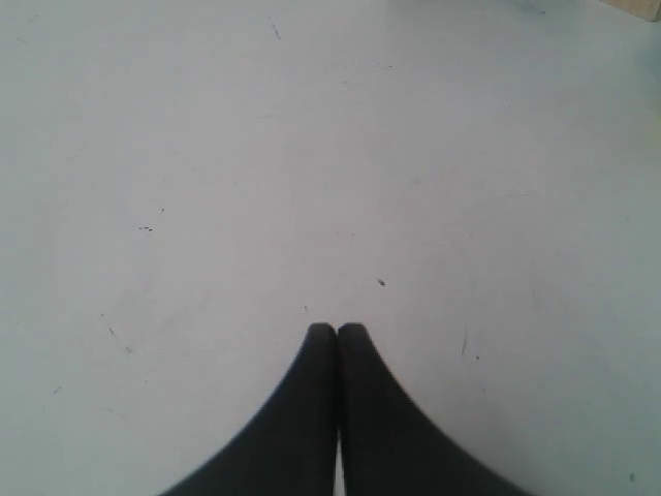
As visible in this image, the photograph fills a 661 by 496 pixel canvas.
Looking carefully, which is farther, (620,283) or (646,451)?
(620,283)

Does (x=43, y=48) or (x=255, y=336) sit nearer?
(x=255, y=336)

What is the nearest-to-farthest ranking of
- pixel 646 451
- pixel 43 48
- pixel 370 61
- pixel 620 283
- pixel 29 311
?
pixel 646 451 < pixel 620 283 < pixel 29 311 < pixel 370 61 < pixel 43 48

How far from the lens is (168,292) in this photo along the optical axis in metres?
0.26

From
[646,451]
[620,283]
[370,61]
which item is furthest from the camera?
[370,61]

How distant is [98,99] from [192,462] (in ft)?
0.94

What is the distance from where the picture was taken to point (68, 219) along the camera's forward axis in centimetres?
30.3

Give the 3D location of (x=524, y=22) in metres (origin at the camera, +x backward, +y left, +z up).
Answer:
(-0.382, -0.145, 0.151)

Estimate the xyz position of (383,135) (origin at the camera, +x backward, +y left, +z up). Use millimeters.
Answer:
(-314, -34, 55)

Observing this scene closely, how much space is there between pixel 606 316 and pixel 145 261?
226 mm

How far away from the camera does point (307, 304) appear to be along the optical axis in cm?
24.1

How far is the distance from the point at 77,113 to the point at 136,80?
5.1 centimetres

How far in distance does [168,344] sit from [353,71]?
228 millimetres

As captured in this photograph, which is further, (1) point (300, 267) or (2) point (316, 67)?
(2) point (316, 67)

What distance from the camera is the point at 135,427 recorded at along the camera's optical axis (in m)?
0.22

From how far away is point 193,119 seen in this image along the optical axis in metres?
0.35

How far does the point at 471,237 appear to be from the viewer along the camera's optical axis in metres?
0.26

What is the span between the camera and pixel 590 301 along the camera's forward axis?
0.23 meters

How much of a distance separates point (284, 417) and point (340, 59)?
34.0 cm

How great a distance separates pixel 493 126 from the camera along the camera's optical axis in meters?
0.31

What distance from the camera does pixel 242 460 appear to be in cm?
6.6

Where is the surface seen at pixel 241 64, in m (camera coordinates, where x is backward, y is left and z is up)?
(-0.393, 0.068, 0.124)

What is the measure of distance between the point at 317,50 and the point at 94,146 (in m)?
0.18
